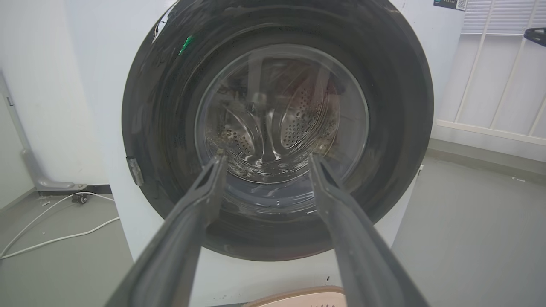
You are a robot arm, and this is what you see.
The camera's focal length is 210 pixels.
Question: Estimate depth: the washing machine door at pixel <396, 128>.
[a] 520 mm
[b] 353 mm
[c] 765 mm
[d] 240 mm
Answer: [b] 353 mm

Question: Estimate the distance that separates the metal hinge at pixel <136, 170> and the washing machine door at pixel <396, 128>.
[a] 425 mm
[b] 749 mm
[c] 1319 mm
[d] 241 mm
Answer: [a] 425 mm

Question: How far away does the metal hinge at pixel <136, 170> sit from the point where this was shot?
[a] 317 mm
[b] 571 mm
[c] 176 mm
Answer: [a] 317 mm

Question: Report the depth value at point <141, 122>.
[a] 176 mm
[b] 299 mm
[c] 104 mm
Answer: [b] 299 mm

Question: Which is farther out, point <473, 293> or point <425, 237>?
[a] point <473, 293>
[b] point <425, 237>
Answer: [b] point <425, 237>

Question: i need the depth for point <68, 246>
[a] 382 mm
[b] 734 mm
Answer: [b] 734 mm

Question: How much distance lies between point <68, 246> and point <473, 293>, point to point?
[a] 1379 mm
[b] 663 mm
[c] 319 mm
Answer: [a] 1379 mm

